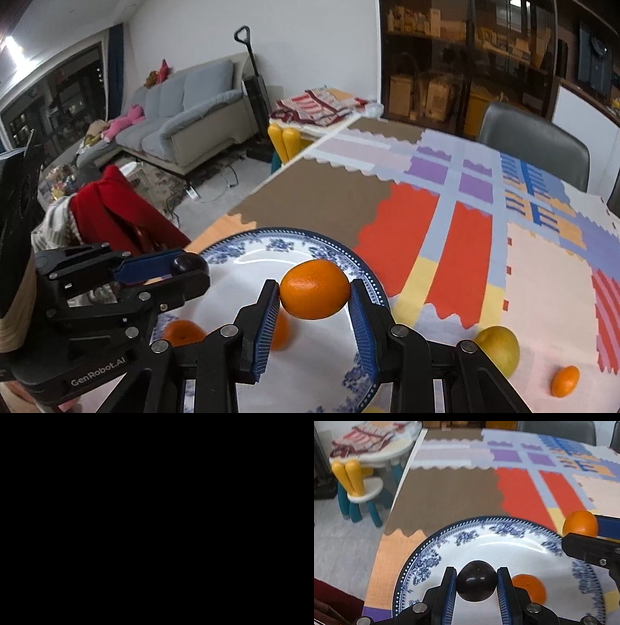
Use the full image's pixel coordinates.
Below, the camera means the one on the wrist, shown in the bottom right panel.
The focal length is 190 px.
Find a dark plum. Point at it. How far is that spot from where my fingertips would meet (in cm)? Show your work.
Where the fingertips would meet: pixel (476, 574), depth ≈ 13.1 cm
Dark plum: pixel (477, 585), depth ≈ 10.8 cm
Ahead = object depth - fingertip depth = 10.8 - 13.1 = -2.3 cm
Right of the fingertips ≈ 0.1 cm
Down from the fingertips ≈ 0.1 cm
Distance = sqrt(ahead^2 + right^2 + down^2) = sqrt((-2.3)^2 + 0.1^2 + 0.1^2) = 2.3 cm
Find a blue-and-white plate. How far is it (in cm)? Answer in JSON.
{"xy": [429, 561], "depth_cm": 19.0}
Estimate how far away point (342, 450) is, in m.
0.873
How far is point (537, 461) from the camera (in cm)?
40.2
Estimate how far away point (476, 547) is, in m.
0.214
